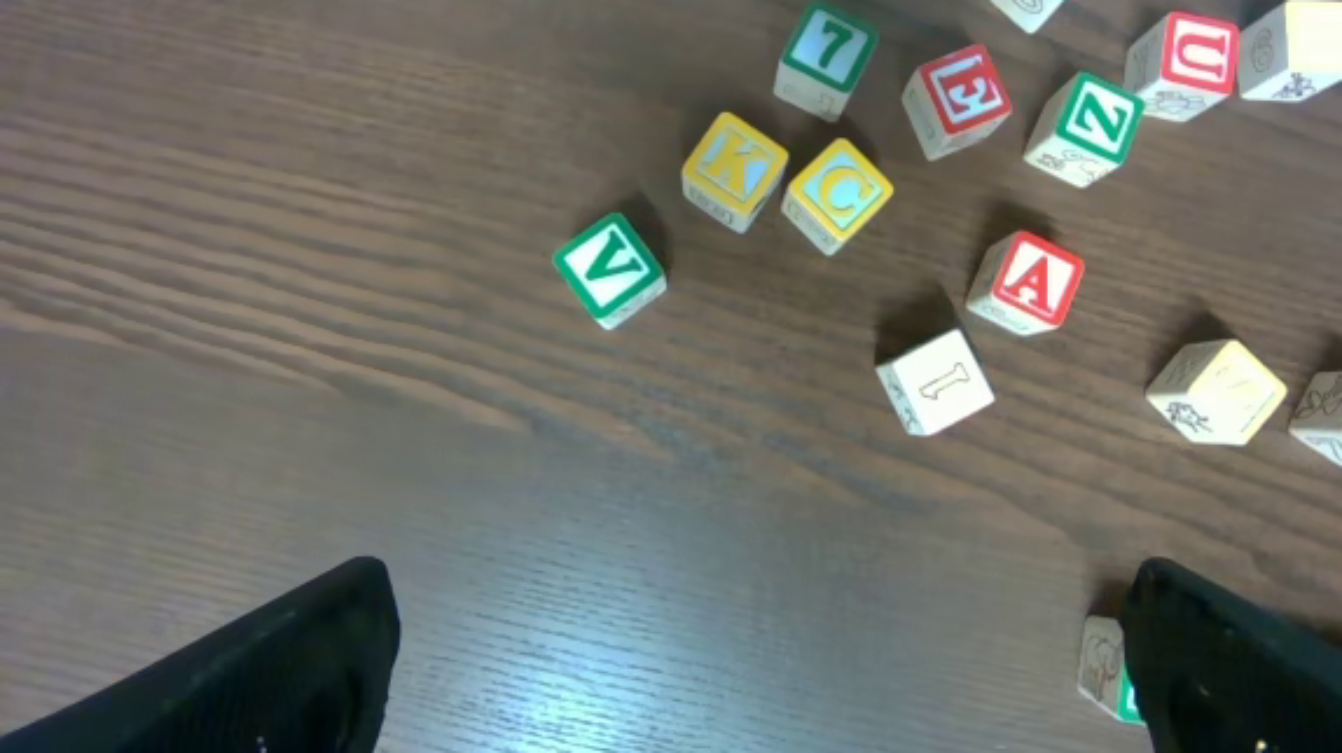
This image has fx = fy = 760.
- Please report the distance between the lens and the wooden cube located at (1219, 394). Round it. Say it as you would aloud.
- twenty-nine centimetres
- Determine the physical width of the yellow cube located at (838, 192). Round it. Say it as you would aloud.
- four centimetres
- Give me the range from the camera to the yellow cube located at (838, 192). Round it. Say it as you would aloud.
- twenty-eight centimetres
